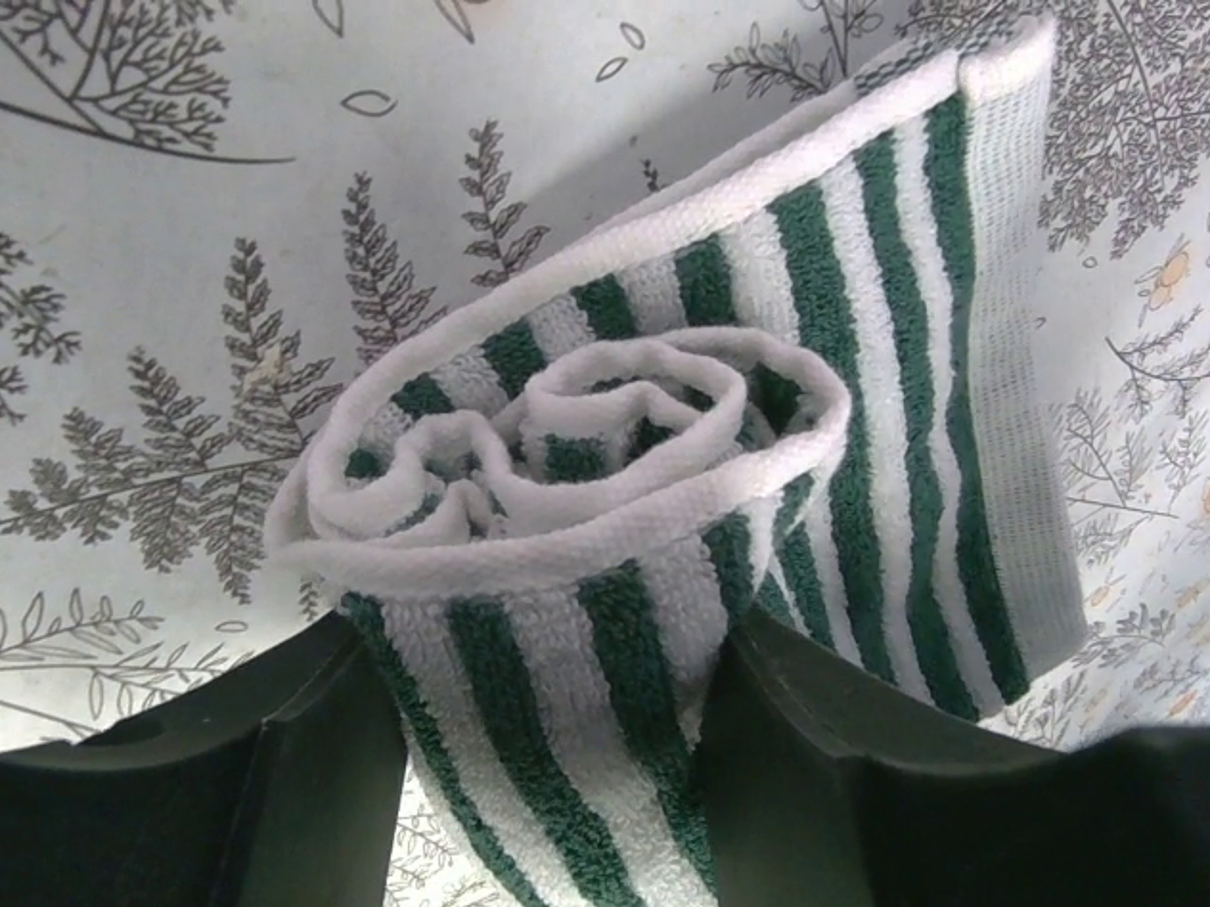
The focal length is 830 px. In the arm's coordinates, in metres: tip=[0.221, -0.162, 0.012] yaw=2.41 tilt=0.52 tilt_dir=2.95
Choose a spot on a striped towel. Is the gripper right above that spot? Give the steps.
Striped towel: pixel (707, 435)
Where the gripper would land: (519, 528)
Error right in the image ≈ 0.008 m
Error up in the image ≈ 0.045 m
Image right, in the arm's axes = (cos(yaw), sin(yaw)) = (cos(2.41), sin(2.41)) = (-0.744, 0.668)
Image up, in the arm's axes = (-sin(yaw), cos(yaw)) = (-0.668, -0.744)
Move = error right × image right + error up × image up = 0.008 × (-0.744, 0.668) + 0.045 × (-0.668, -0.744) = (-0.036, -0.028) m
Goal = tip + move = (0.221, -0.162) + (-0.036, -0.028) = (0.185, -0.190) m
Length of the move = √((-0.036)² + (-0.028)²) = 0.046 m
Lined up (within 0.02 m)? 0.046 ≥ 0.02, so no
